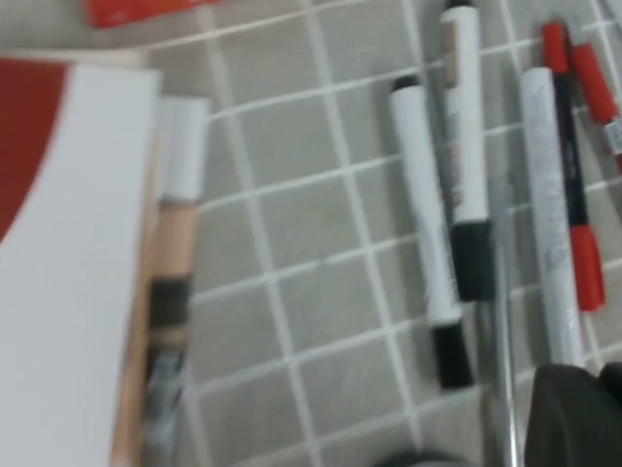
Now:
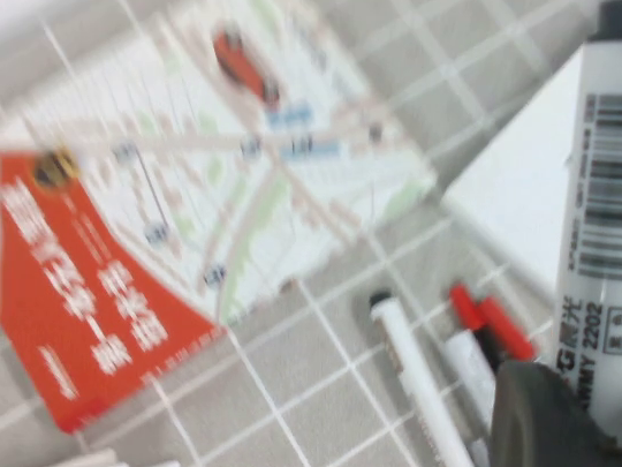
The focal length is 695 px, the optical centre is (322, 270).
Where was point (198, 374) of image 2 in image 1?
[254, 16]
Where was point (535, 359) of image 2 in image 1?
[608, 123]
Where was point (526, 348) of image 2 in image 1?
[610, 110]
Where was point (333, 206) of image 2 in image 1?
out of view
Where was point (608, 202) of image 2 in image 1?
out of view
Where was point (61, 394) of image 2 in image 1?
out of view
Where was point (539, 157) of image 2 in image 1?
out of view
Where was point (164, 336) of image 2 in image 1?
out of view
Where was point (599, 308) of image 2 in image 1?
out of view
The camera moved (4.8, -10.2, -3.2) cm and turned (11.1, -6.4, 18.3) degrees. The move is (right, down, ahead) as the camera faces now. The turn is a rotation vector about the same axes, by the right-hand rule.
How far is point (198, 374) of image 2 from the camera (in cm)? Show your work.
Match in image 1: (254, 16)
Lens distortion: small
Without the rotation = (254, 16) rotated by (-11.1, 6.4, -18.3) degrees = (281, 180)
Disparity in y = 180 − 374 = -194 px
Pixels from centre = 180 − 270 = -90 px
Depth = (focal length × move down − pixels from centre × move ahead) / disparity = (695 × (-10.2) − (-90) × (-3.2)) / (-194) = (-7089 − 288) / (-194) = -7377 / (-194) = 38.0 cm
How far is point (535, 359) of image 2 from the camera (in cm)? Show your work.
Match in image 1: (608, 123)
Lens distortion: small
Without the rotation = (608, 123) rotated by (-11.1, 6.4, -18.3) degrees = (649, 159)
Disparity in y = 159 − 359 = -200 px
Pixels from centre = 159 − 270 = -111 px
Depth = (focal length × move down − pixels from centre × move ahead) / disparity = (695 × (-10.2) − (-111) × (-3.2)) / (-200) = (-7089 − 355.2) / (-200) = -7444.2 / (-200) = 37.2 cm
